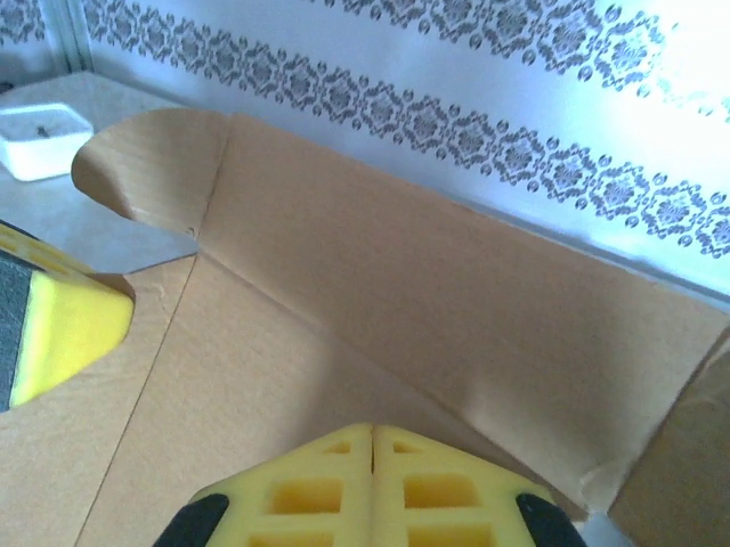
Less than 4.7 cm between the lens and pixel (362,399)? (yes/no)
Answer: no
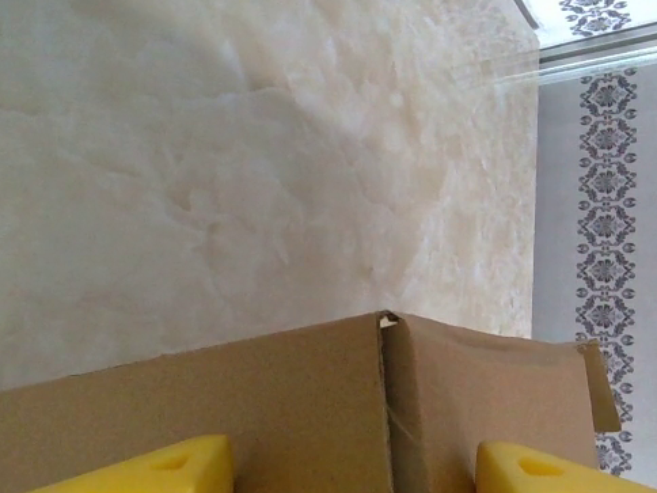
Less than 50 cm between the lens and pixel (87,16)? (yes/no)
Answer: yes
